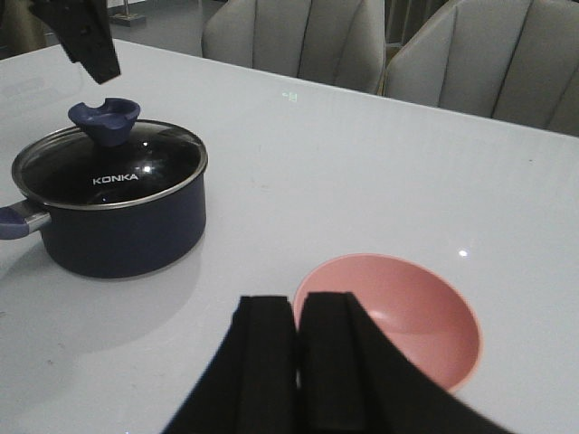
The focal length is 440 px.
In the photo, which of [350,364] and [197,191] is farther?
[197,191]

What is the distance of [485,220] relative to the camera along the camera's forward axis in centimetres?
53.7

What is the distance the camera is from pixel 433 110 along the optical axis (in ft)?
2.67

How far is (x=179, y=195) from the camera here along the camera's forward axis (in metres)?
0.40

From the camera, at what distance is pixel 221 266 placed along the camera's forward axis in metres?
0.44

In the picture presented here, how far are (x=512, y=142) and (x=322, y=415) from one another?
2.468ft

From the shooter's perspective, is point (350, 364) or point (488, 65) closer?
point (350, 364)

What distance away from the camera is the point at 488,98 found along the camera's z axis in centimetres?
103.2

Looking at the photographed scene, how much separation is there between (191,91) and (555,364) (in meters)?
0.70

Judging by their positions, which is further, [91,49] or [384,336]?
[91,49]

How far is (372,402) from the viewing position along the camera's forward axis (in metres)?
0.07

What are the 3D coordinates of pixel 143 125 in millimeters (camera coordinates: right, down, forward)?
(-153, -87, 476)

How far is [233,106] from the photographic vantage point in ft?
2.58

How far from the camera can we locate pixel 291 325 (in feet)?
0.31

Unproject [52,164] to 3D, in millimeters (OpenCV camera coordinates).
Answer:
(-211, -38, 404)

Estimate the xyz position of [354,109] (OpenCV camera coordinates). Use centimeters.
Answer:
(12.1, -17.3, 79.9)

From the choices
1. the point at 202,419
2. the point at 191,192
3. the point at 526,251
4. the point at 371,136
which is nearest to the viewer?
the point at 202,419

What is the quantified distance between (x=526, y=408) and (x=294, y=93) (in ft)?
2.14

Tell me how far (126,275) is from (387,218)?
0.29 metres

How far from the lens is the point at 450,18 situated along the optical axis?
1.00 meters

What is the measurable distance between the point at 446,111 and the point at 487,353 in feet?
1.78

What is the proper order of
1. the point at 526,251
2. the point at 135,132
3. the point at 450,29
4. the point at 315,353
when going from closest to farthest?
1. the point at 315,353
2. the point at 135,132
3. the point at 526,251
4. the point at 450,29

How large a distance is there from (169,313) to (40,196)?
0.14 meters
